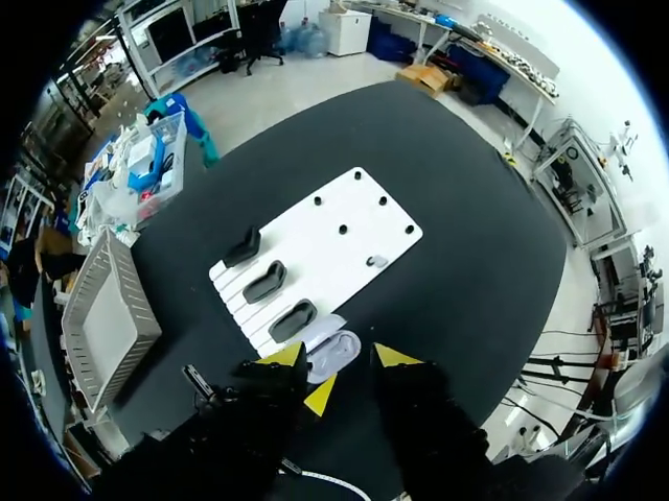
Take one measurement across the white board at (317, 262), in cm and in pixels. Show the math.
Real size ≈ 16.0 cm
Edges: (281, 214), (346, 300)
Size in pixels = √((346 − 281)² + (300 − 214)²) = 108 px
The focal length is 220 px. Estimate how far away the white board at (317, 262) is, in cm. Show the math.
Distance = focal length × real size / size in pixels = 220 × 16.0 / 108 = 32.6 cm
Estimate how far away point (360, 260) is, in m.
0.310
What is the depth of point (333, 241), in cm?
31.5
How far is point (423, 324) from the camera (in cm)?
29.9
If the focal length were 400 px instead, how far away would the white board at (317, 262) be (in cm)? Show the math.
Distance = focal length × real size / size in pixels = 400 × 16.0 / 108 = 59.3 cm
